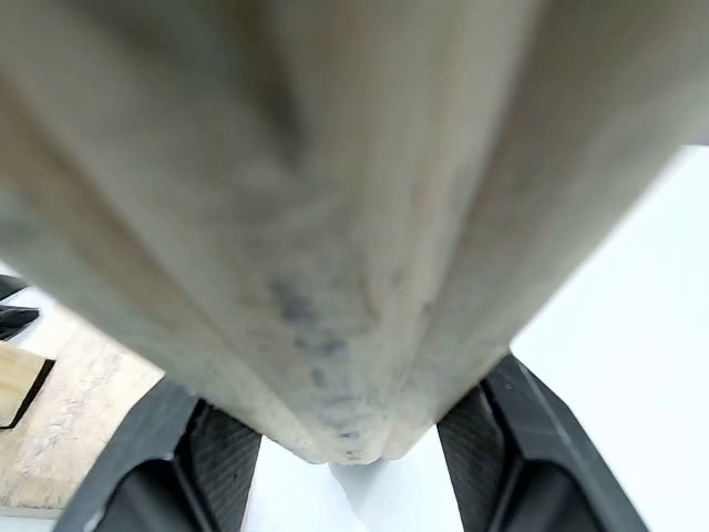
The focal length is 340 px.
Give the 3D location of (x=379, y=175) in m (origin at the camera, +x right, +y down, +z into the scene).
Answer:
(0.003, -0.011, 0.034)

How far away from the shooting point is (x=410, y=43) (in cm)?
2.7

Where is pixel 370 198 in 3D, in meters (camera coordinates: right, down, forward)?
(0.002, -0.009, 0.035)

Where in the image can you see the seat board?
(79, 443)

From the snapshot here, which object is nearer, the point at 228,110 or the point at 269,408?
the point at 228,110

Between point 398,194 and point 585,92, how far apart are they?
0.72 inches

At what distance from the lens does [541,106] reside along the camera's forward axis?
1.19 inches

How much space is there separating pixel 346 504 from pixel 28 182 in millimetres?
130

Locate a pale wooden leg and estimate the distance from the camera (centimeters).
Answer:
(332, 198), 3.5 centimeters

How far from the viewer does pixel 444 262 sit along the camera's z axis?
42 millimetres

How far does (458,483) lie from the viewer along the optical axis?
7.2 centimetres

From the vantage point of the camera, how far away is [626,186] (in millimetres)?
36

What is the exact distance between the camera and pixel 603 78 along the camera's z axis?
0.03m

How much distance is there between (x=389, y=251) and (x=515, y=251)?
0.050 feet

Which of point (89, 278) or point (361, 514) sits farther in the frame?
point (361, 514)

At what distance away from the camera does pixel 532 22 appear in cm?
2.6

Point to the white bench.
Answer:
(654, 334)

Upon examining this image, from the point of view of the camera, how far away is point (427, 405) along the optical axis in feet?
0.23

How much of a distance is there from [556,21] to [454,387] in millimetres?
56
